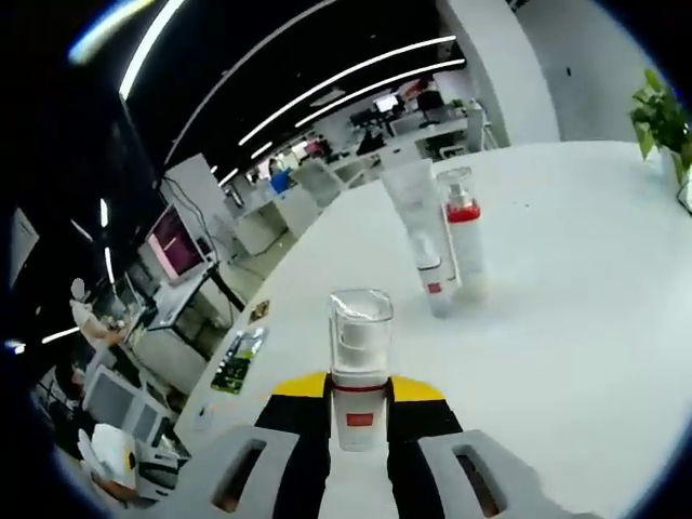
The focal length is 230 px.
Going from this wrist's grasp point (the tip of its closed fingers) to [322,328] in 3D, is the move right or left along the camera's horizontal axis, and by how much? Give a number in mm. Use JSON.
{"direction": "left", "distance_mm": 74}

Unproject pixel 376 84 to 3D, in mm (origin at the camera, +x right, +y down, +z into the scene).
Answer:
(377, -4348, 4023)

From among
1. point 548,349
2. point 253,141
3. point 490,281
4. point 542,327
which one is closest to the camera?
point 548,349

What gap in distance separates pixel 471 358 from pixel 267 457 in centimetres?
23.5

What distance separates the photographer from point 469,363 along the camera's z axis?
0.708ft

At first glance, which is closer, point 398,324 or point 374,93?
point 398,324

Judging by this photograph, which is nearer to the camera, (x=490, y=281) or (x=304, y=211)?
(x=490, y=281)

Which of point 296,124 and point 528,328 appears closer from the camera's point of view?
point 528,328

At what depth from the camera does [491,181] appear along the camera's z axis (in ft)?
1.762

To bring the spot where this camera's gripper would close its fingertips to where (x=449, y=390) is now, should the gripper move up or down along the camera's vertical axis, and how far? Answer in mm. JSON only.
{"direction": "down", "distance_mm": 70}

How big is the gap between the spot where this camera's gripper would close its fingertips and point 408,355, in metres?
0.152

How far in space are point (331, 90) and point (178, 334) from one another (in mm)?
5668

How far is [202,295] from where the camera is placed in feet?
5.209

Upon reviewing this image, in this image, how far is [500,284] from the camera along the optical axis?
0.908 feet

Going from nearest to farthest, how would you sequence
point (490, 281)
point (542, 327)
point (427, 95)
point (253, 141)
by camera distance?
point (542, 327) < point (490, 281) < point (427, 95) < point (253, 141)

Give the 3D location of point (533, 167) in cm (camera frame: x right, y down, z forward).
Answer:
(53.6, -32.3, 50.4)

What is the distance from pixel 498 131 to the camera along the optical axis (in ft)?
6.321

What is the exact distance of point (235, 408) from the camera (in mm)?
290

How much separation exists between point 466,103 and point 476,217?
561.6 cm

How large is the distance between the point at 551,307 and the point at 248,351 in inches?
20.00

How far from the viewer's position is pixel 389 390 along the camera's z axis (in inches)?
3.78

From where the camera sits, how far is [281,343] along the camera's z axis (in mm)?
381

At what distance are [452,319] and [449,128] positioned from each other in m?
2.386

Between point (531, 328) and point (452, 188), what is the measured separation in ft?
0.601

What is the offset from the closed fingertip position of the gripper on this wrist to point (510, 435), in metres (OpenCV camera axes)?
(0.125, 0.094, 0.005)

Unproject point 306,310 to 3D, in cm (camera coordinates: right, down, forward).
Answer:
(-10.4, 7.7, 43.0)

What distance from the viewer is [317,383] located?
0.091 metres
